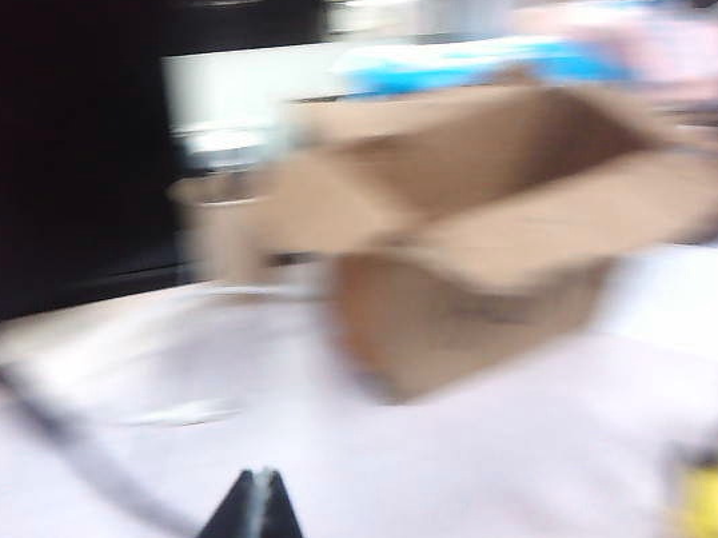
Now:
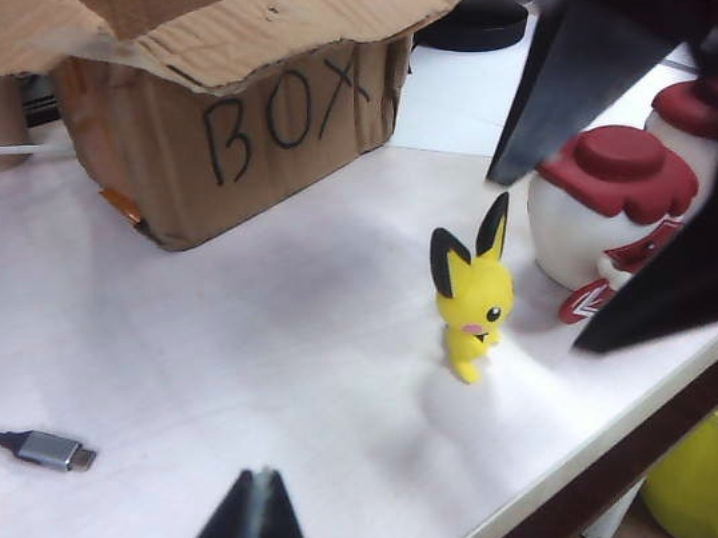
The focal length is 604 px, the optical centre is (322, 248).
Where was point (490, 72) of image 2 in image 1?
[696, 268]
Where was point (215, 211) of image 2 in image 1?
[431, 374]
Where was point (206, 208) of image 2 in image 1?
[424, 371]
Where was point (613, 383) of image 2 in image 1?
out of view
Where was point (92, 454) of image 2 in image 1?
out of view
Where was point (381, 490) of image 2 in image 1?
out of view
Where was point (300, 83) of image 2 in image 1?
hidden
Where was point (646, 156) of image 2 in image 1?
out of view
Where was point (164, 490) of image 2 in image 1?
out of view
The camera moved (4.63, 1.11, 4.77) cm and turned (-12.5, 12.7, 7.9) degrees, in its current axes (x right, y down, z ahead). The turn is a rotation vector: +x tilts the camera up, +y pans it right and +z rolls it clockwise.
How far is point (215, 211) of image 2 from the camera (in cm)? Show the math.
In image 1: (431, 374)
Lens distortion: small
Without the rotation = (431, 374) rotated by (12.5, -12.7, -7.9) degrees = (302, 233)
Parallax in x = 302 - 215 = 87 px
Pixels from centre = 302 - 322 = -20 px
Depth = (focal length · move right - pixels from centre · move ahead) / parallax = (604 · 4.63 - (-20) · 4.77) / 87 = (2796.52 - (-95.4)) / 87 = 2891.92 / 87 = 33.2 cm
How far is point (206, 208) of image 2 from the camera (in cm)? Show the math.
In image 1: (424, 371)
Lens distortion: small
Without the rotation = (424, 371) rotated by (12.5, -12.7, -7.9) degrees = (295, 231)
Parallax in x = 295 - 206 = 89 px
Pixels from centre = 295 - 322 = -27 px
Depth = (focal length · move right - pixels from centre · move ahead) / parallax = (604 · 4.63 - (-27) · 4.77) / 89 = (2796.52 - (-128.79)) / 89 = 2925.31 / 89 = 32.9 cm
